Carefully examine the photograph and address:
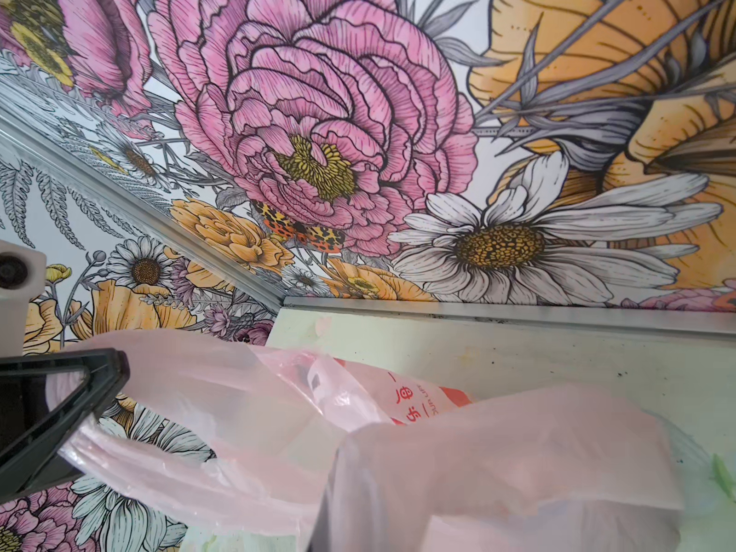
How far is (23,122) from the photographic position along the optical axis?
1.622 ft

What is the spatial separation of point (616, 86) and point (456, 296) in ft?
1.137

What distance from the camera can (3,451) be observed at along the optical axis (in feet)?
0.457

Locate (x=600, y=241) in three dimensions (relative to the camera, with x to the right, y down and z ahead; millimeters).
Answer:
(223, -30, 314)

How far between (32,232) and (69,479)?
1.898 ft

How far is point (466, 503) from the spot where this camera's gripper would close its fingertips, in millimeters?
90

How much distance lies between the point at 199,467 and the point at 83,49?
1.376ft

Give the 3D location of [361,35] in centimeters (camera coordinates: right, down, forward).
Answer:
(-0.6, -15.8, 22.6)

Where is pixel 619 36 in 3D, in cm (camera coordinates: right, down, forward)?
(13.7, -12.2, 18.5)

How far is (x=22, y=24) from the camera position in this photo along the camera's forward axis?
320 mm

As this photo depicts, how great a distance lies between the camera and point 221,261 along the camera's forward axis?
74.5 cm

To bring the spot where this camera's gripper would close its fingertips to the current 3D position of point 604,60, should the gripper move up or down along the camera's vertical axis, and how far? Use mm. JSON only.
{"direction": "up", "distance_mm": 172}

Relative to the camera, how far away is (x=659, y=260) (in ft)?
1.016

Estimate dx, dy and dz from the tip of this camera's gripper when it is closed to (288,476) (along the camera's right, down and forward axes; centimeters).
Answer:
(-3.9, 5.1, 7.6)

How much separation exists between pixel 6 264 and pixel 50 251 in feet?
1.641

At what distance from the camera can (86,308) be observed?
566 millimetres

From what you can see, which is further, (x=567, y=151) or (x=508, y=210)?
(x=508, y=210)

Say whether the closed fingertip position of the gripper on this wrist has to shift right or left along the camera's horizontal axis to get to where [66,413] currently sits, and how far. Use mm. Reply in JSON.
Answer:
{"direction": "left", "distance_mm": 144}

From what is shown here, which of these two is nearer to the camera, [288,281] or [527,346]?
[527,346]

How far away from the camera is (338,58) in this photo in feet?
0.806

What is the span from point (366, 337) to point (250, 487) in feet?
1.443

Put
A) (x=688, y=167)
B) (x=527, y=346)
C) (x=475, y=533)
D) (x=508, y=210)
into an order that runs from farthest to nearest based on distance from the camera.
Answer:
(x=527, y=346) → (x=508, y=210) → (x=688, y=167) → (x=475, y=533)

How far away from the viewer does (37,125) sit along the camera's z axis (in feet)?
1.613

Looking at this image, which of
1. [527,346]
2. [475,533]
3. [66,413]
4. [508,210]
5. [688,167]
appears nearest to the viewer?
[475,533]

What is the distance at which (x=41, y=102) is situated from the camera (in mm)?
433

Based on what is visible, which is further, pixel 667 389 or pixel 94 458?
pixel 667 389

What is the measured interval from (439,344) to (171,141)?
0.475 meters
